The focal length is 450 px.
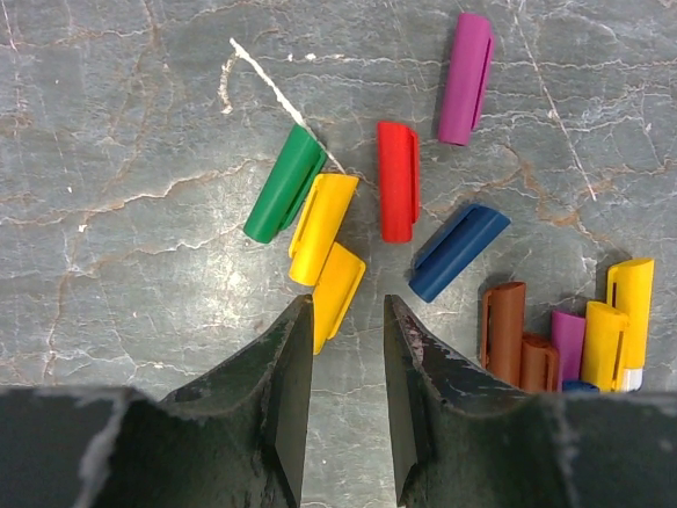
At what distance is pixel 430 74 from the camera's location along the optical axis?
0.16 meters

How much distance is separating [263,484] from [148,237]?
12.6 centimetres

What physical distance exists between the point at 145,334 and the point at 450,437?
0.15 meters

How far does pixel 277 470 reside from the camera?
0.07 metres

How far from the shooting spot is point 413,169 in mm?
159

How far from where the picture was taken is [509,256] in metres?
0.17

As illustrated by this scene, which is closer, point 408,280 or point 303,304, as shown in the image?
point 303,304

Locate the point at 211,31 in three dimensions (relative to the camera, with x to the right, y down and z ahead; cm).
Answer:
(-4.4, -7.7, 15.5)

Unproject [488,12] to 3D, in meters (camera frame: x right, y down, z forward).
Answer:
(0.052, -0.084, 0.153)

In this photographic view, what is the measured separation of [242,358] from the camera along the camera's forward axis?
0.09 meters

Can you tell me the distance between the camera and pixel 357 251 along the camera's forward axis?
16.9cm

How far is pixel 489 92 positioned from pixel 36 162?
6.47 inches

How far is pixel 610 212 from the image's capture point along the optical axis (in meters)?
0.17

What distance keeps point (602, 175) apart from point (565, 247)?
30 millimetres

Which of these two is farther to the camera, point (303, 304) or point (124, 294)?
point (124, 294)

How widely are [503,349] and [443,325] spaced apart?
0.02 metres

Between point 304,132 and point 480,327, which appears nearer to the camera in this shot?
point 304,132

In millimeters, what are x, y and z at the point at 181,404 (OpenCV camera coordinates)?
(-24, 23, 69)

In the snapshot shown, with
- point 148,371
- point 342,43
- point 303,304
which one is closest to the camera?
point 303,304

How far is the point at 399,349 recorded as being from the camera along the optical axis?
3.90 inches

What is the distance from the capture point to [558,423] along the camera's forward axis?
3.2 cm

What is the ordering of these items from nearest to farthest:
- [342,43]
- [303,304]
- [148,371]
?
[303,304]
[342,43]
[148,371]

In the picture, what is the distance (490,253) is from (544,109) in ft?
0.18
